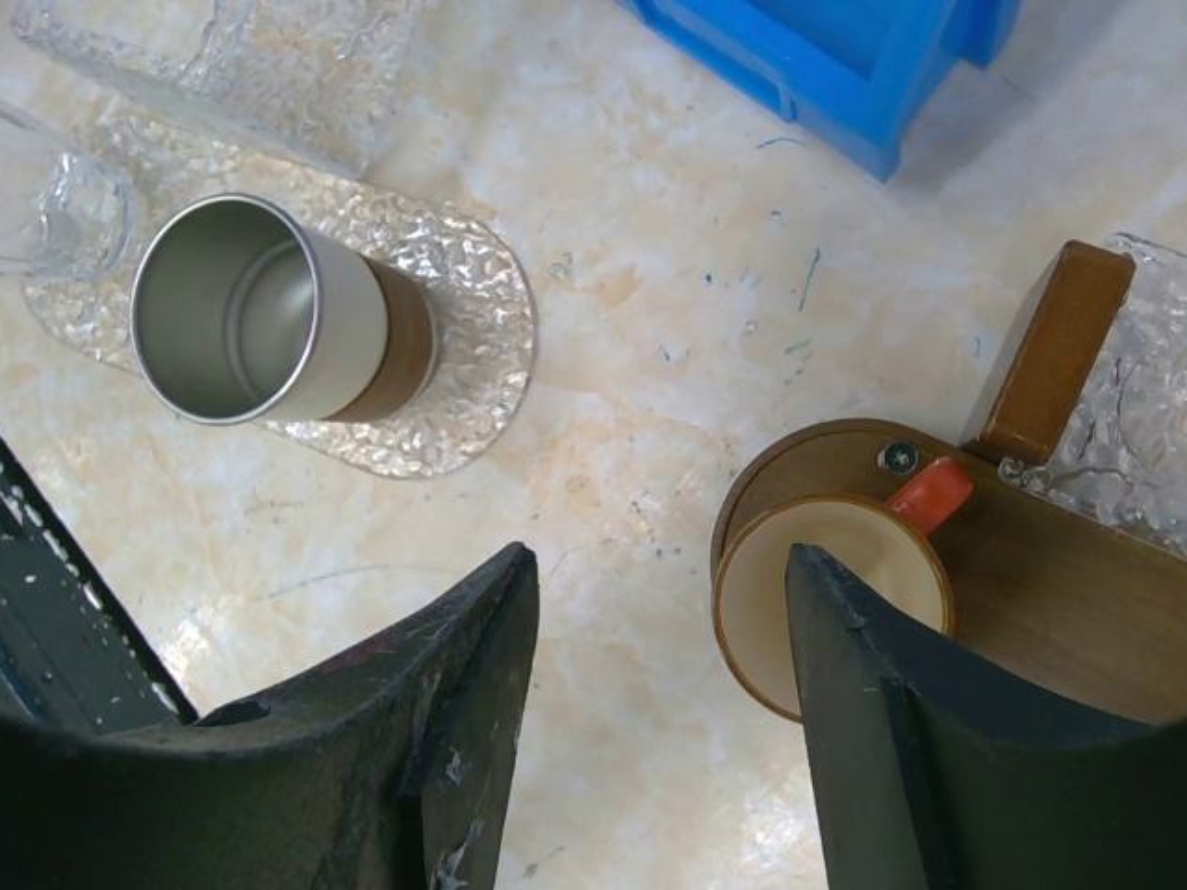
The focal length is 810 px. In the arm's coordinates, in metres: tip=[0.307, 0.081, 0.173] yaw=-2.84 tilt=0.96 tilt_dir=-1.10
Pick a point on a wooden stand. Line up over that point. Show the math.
Wooden stand: at (1087, 631)
Where the gripper would land: (734, 543)
Gap right in the image ≈ 0.104 m
Gap up in the image ≈ -0.028 m
Image right, in the arm's axes = (cos(yaw), sin(yaw)) = (cos(-2.84), sin(-2.84)) = (-0.955, -0.297)
Image up, in the arm's axes = (-sin(yaw), cos(yaw)) = (0.297, -0.955)
Move = gap right × image right + gap up × image up = 0.104 × (-0.955, -0.297) + (-0.028) × (0.297, -0.955) = (-0.108, -0.004) m
Goal = tip + move = (0.307, 0.081) + (-0.108, -0.004) = (0.199, 0.077) m
Length of the move = √((-0.108)² + (-0.004)²) = 0.108 m
Already lined up (within 0.02 m)? 0.108 ≥ 0.02, so no
